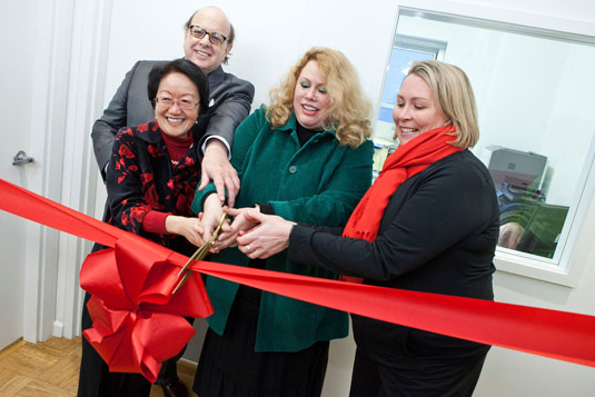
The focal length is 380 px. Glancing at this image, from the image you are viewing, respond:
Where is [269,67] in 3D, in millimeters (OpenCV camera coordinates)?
(-150, -709, 2030)

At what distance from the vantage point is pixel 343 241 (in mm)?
1198

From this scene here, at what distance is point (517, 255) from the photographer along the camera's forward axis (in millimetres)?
2086

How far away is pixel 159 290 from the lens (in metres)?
1.03

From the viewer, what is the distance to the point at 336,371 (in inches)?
87.6

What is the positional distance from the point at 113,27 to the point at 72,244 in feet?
4.47

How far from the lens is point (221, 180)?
1.31m

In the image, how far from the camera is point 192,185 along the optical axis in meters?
1.50

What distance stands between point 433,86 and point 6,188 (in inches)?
59.0

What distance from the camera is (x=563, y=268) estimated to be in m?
1.95

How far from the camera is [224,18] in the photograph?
5.63 ft

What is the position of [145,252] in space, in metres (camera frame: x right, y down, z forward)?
(-0.43, 0.15, 1.05)

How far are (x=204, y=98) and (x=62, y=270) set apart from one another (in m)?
1.79

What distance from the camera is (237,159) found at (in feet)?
4.80

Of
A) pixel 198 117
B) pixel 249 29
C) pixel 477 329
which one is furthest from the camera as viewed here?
pixel 249 29

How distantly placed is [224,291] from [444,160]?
2.96 ft

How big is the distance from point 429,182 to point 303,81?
2.01ft

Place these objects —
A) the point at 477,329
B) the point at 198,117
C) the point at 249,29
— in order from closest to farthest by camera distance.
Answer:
the point at 477,329, the point at 198,117, the point at 249,29

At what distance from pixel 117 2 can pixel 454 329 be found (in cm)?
236

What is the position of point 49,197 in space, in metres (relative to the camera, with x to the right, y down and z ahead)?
(-1.49, -0.01, 2.26)

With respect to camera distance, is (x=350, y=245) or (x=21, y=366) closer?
(x=350, y=245)

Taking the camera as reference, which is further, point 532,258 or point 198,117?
point 532,258
